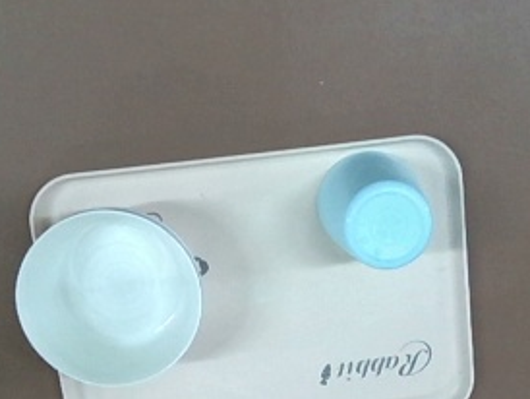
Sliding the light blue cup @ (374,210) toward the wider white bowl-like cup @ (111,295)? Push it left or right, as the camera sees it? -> Left.
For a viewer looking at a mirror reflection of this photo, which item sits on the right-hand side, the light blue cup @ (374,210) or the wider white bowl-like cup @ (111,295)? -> The wider white bowl-like cup.
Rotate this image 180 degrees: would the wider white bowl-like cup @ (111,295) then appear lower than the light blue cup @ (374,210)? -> No.
